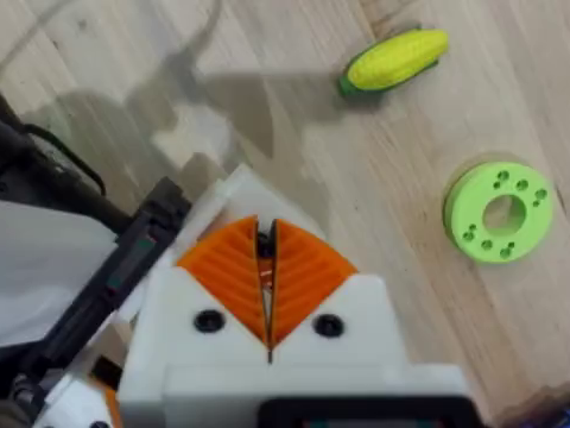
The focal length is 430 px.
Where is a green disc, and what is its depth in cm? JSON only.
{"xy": [505, 183], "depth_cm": 36.2}
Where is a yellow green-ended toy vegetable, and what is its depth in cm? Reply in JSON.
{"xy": [399, 57], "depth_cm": 32.7}
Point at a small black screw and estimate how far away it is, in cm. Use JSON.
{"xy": [328, 322], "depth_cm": 12.5}
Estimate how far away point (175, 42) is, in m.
0.347
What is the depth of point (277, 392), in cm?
9.9
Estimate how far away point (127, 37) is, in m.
0.345
